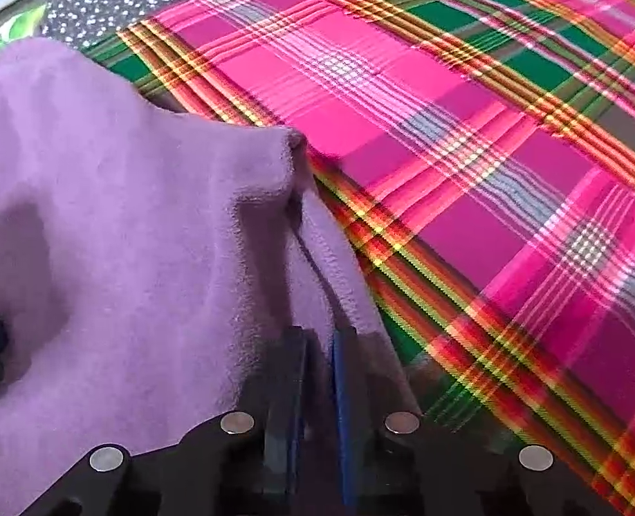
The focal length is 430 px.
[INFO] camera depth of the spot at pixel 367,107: 19.8 cm
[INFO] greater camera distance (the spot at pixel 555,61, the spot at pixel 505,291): the spot at pixel 555,61
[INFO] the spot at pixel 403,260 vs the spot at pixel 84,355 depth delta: 2.6 cm
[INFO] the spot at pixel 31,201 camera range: 16.4 cm
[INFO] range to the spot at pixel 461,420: 12.3 cm
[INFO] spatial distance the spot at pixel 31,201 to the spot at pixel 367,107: 16.8 cm
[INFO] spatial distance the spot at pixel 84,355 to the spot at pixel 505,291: 15.0 cm
